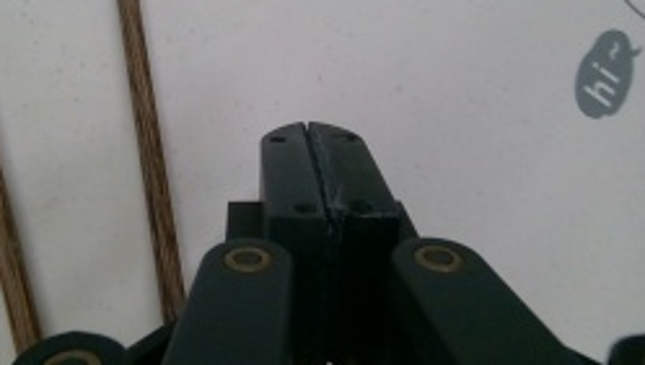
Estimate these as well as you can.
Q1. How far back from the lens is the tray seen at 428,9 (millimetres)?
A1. 158 mm

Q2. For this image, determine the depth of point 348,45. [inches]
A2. 5.8 in

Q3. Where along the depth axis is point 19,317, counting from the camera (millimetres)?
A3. 107 mm

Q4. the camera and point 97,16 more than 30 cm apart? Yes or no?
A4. No

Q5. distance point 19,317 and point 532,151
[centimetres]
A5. 13.7 cm

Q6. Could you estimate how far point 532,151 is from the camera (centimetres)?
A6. 16.6 cm

